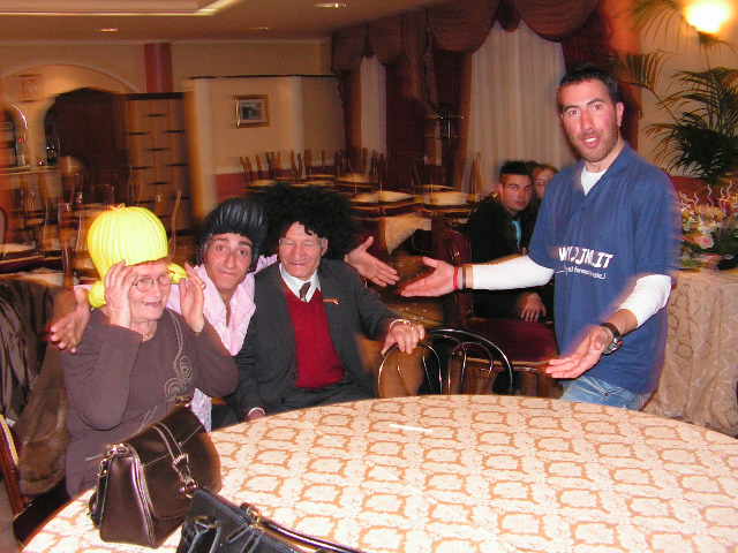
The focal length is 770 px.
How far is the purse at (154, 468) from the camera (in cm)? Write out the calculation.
Endpoints: (92, 520), (215, 447)
Actual span ≈ 28.3 cm
Apparent span = √((215 − 92)² + (520 − 447)²) = 143 px
Depth = focal length × actual span ÷ apparent span = 770 × 28.3 ÷ 143 = 152.4 cm
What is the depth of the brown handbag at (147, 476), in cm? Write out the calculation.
Endpoints: (93, 521), (216, 449)
Actual span ≈ 28.3 cm
Apparent span = √((216 − 93)² + (521 − 449)²) = 143 px
Depth = focal length × actual span ÷ apparent span = 770 × 28.3 ÷ 143 = 152.4 cm
